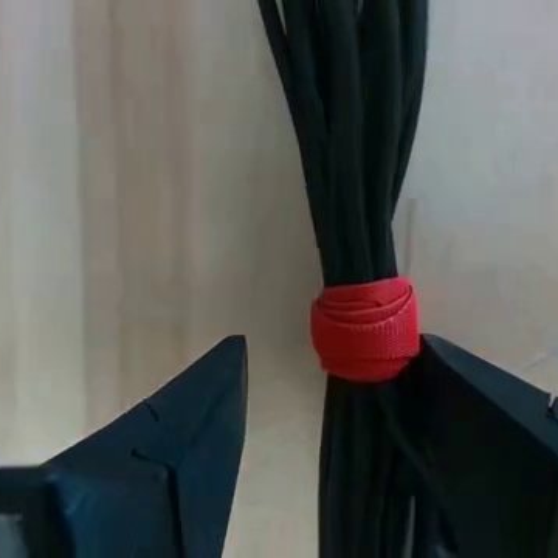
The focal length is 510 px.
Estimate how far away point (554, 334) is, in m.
0.113
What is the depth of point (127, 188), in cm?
11.8
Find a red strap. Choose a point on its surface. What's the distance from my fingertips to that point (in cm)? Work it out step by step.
Where the fingertips would meet: pixel (344, 363), depth ≈ 10.9 cm
Red strap: pixel (365, 327), depth ≈ 10.0 cm
Forward = object depth - fingertip depth = 10.0 - 10.9 = -0.9 cm
Right of the fingertips ≈ 0.3 cm
Down from the fingertips ≈ -0.8 cm
Straight-line distance = √(forward² + right² + down²) = √((-0.9)² + 0.3² + (-0.8)²) = 1.2 cm
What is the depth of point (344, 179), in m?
0.102
